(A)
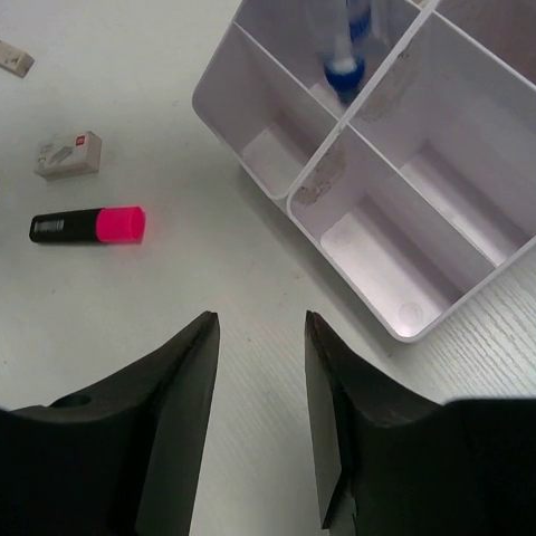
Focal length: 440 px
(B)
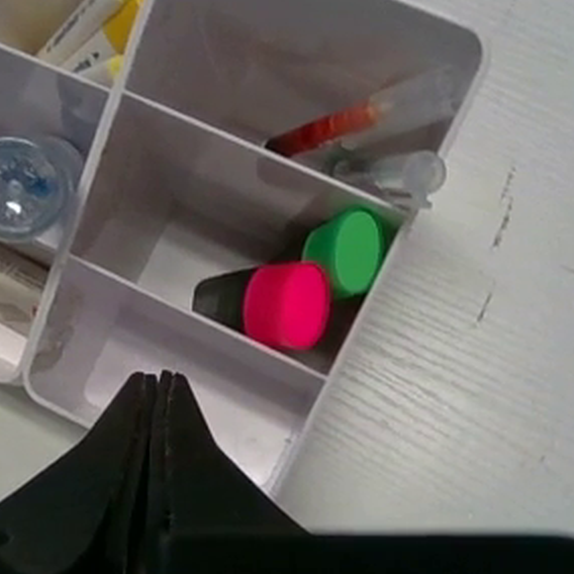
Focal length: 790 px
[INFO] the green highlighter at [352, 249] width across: 2 centimeters
